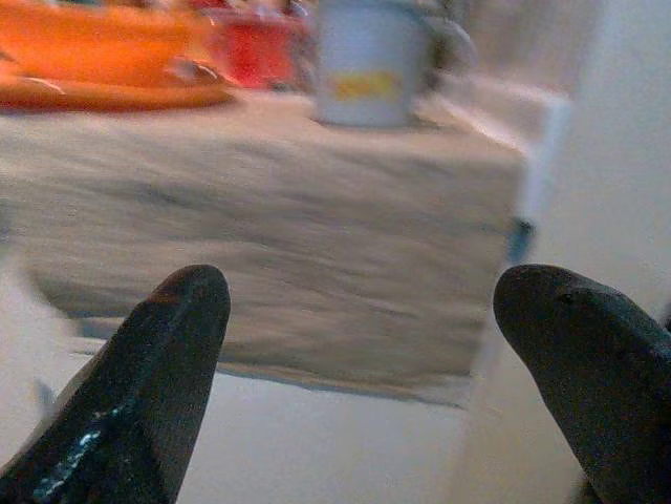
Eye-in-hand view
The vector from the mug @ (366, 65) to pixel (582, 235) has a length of 17 centimeters.
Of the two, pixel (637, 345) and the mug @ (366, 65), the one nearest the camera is pixel (637, 345).
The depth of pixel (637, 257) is 25 centimeters.
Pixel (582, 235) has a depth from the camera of 25 centimeters.
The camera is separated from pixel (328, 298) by 30 centimeters.
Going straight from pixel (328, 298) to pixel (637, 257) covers 19 centimeters.
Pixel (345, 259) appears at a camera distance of 28 centimeters.
